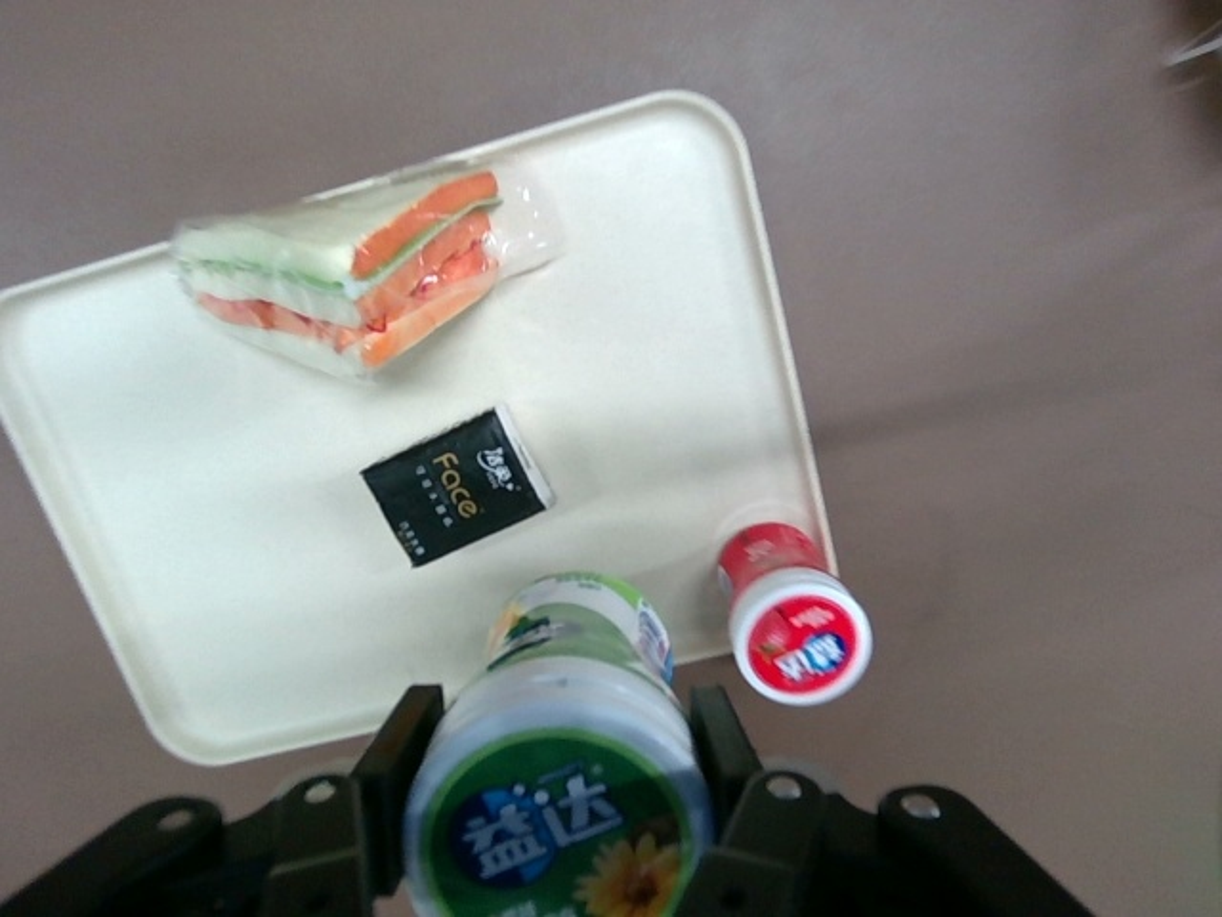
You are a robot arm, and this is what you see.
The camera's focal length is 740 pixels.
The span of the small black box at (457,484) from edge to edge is 7.1 centimetres.
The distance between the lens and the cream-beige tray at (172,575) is 39.1 centimetres.
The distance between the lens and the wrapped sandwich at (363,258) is 25.3 centimetres.
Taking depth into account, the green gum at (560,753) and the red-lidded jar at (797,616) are 19.5 centimetres apart.
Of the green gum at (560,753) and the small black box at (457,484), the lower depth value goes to the green gum.
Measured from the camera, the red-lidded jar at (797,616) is 29.6 centimetres away.
